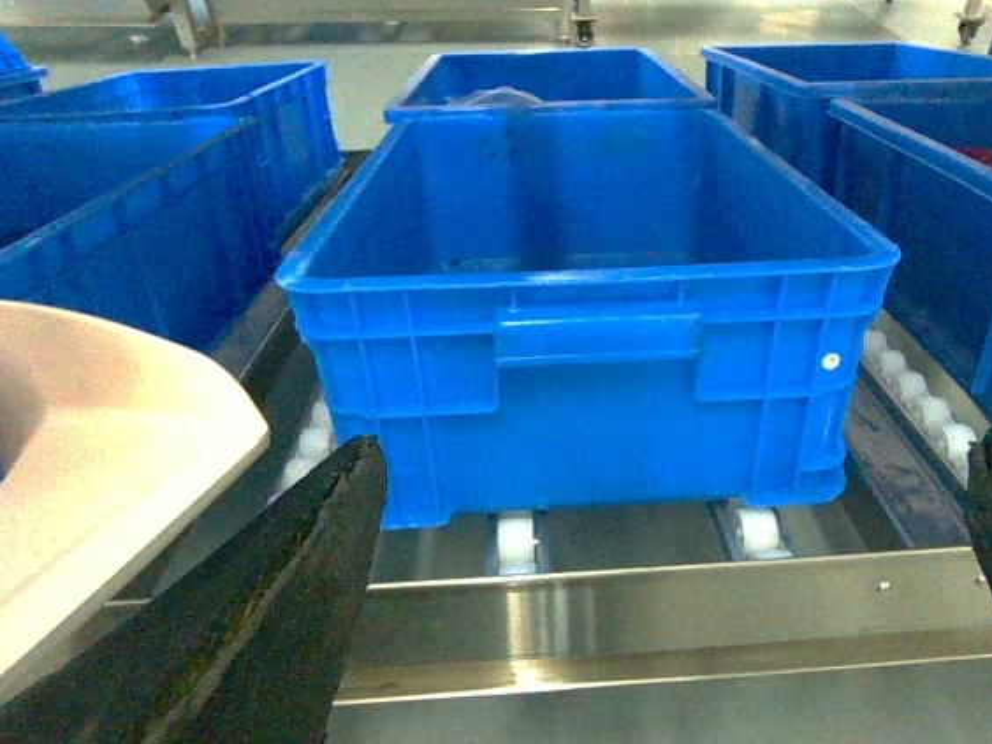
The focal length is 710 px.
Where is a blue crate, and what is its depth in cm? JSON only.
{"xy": [576, 308], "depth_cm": 35.7}
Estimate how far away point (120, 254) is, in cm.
50.8
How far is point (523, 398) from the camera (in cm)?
39.1
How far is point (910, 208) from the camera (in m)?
0.658
